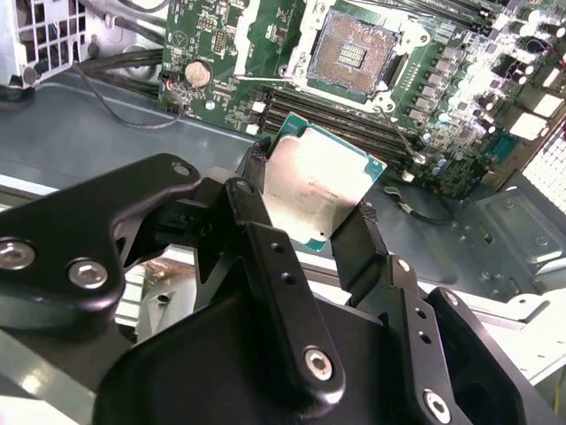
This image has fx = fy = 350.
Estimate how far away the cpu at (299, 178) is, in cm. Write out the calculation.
Physical size ≈ 4.3 cm
Endpoints: (267, 160), (352, 209)
Size in pixels = √((352 − 267)² + (209 − 160)²) = 98 px
Distance from the camera = focal length × physical size ÷ size in pixels = 350 × 4.3 ÷ 98 = 15.4 cm
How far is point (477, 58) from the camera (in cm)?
27.2
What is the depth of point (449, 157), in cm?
32.2
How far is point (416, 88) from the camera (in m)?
0.29
